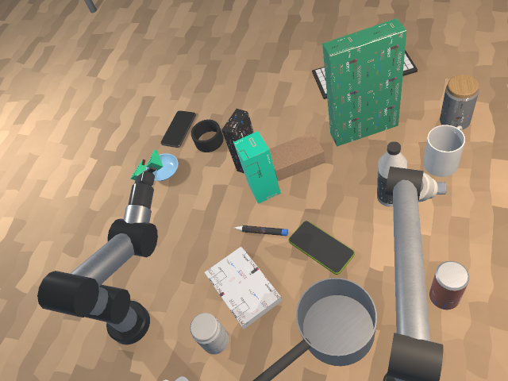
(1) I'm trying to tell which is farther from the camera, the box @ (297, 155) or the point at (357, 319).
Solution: The box @ (297, 155) lies farther out.
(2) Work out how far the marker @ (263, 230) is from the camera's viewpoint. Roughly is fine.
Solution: About 1.2 m from the camera.
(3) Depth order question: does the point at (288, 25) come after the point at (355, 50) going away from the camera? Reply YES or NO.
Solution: YES.
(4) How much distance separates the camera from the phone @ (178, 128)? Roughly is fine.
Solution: Close to 1.5 m.
